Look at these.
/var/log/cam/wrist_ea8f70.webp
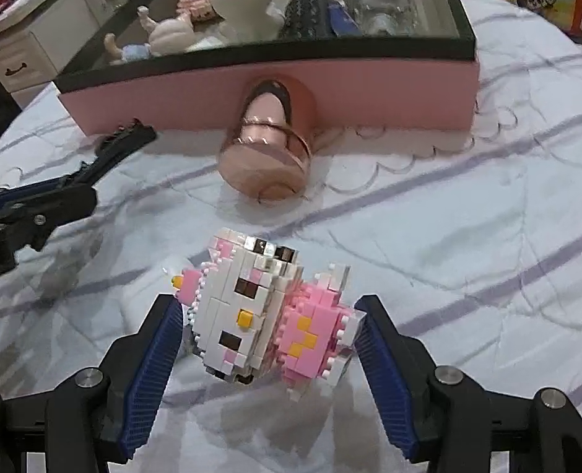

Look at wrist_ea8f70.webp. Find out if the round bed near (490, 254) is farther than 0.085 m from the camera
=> Yes.
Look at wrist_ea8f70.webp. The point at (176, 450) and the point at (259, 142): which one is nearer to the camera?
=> point at (176, 450)
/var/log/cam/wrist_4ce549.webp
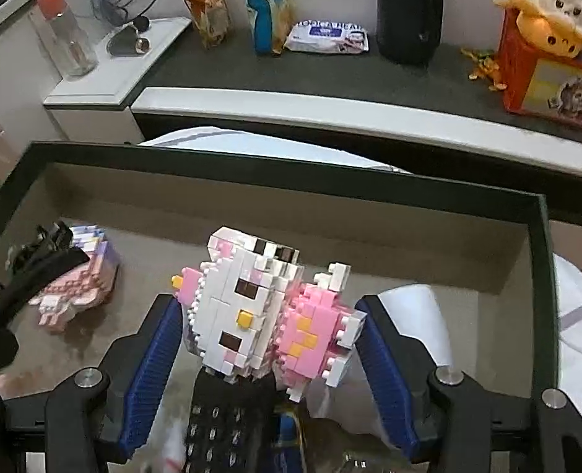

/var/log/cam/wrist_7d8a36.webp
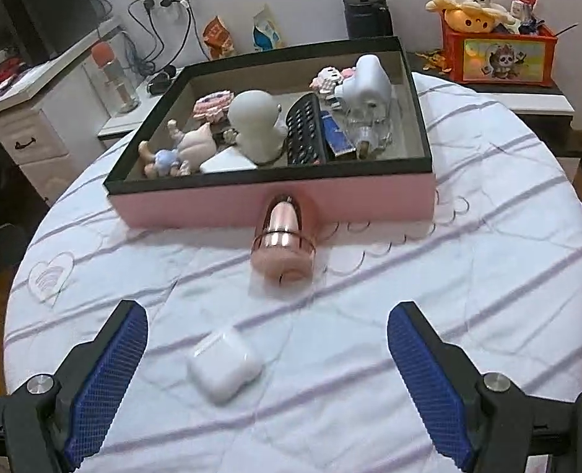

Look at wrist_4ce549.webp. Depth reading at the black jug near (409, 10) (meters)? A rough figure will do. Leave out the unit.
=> 0.65
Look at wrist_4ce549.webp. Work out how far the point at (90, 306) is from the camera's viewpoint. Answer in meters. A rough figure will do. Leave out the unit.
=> 0.17
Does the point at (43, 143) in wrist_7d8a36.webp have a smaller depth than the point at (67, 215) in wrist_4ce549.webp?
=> No.
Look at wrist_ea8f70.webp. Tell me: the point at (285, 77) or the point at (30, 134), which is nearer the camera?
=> point at (285, 77)
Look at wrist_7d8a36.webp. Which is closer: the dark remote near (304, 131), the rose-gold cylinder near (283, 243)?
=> rose-gold cylinder
